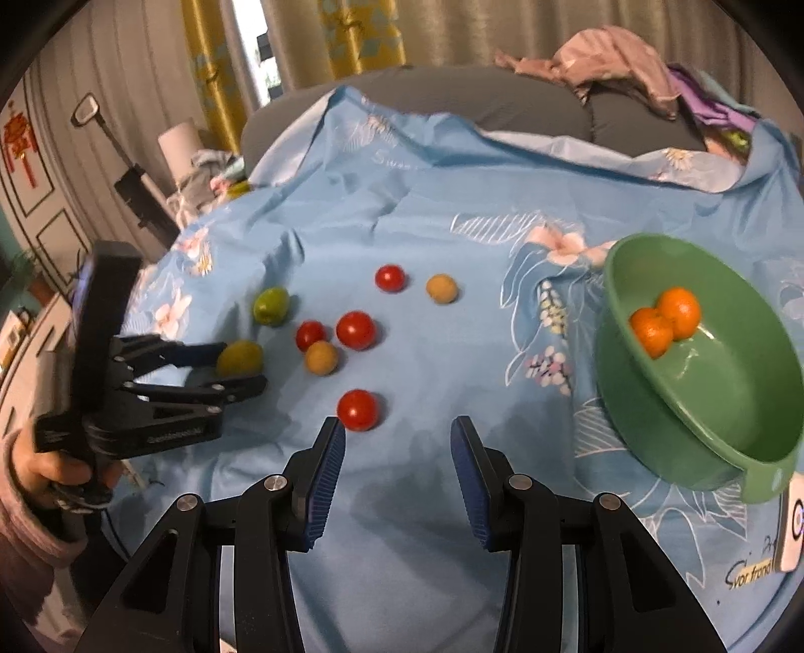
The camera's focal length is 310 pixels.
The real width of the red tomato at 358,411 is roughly twenty-seven millimetres.
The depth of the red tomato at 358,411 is one hundred ninety-one millimetres.
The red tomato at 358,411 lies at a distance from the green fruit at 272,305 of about one hundred forty-five millimetres.
